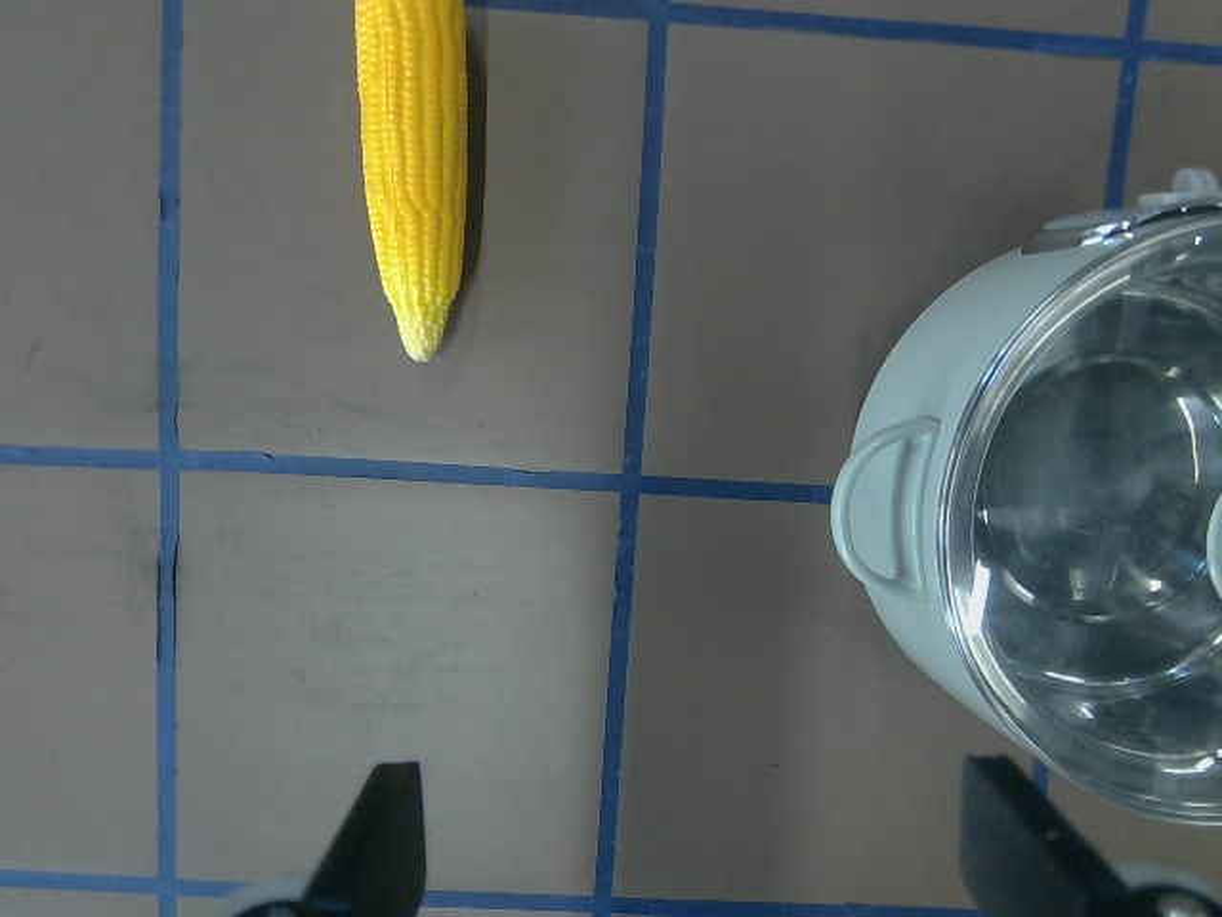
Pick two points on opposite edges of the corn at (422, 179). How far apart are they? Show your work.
Physical size: about 4.5 cm
Endpoints: (365, 180), (464, 179)
Size in pixels = sqrt((464 - 365)^2 + (180 - 179)^2) = 99 px
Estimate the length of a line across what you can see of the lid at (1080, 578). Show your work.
Physical size: about 20.2 cm
Endpoints: (1080, 276), (1080, 784)
Size in pixels = 784 - 276 = 508 px
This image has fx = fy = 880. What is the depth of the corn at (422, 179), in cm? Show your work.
Distance = focal length * physical size / size in pixels = 880 * 4.5 / 99 = 40.0 cm
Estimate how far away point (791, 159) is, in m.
0.447
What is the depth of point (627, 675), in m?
0.475
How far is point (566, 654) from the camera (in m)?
0.473
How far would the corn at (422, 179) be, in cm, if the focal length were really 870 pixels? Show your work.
Distance = focal length * physical size / size in pixels = 870 * 4.5 / 99 = 39.5 cm
